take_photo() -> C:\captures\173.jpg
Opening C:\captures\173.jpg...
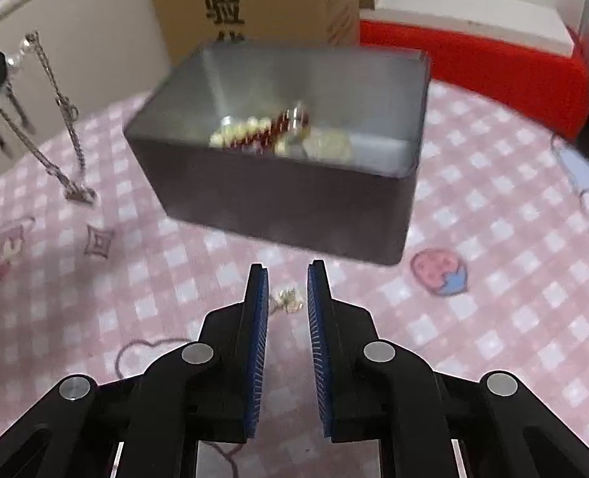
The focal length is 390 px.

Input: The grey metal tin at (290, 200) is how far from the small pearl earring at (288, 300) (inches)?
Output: 2.0
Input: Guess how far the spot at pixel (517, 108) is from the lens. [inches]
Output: 42.2
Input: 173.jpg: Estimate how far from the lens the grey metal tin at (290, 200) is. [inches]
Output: 7.1
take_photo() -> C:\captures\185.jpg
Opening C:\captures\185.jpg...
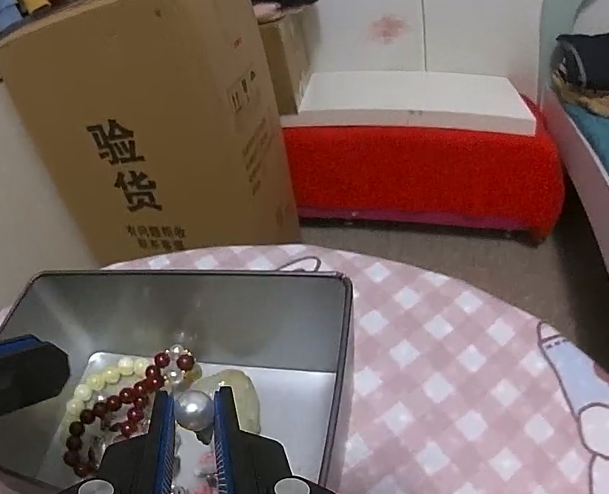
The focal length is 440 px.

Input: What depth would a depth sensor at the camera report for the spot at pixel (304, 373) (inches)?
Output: 8.0
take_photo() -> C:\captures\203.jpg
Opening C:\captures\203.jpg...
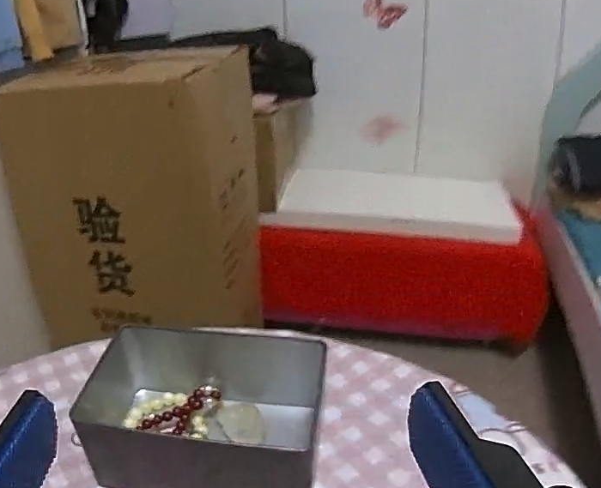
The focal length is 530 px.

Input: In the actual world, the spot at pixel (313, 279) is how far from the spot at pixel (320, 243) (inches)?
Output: 4.4
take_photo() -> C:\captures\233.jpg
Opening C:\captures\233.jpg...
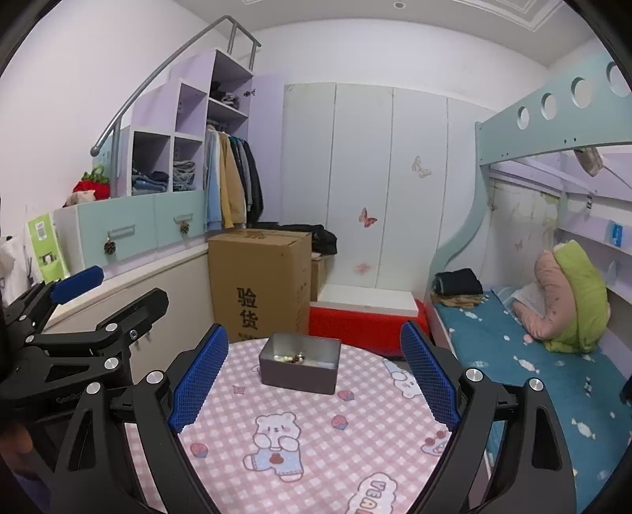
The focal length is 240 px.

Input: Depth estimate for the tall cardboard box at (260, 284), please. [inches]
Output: 43.5
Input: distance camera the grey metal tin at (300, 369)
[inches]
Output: 15.8
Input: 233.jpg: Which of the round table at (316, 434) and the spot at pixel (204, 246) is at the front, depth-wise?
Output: round table at (316, 434)
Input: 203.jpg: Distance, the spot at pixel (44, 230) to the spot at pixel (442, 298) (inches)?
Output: 39.1
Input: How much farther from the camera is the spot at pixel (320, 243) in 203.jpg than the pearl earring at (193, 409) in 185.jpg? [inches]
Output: 48.2
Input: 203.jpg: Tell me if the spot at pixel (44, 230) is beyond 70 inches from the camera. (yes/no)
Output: no
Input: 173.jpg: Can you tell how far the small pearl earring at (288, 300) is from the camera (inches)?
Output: 7.7
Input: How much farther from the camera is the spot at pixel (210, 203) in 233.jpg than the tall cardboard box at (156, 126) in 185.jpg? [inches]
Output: 17.8
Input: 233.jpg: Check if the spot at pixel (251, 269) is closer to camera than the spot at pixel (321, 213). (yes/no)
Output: yes
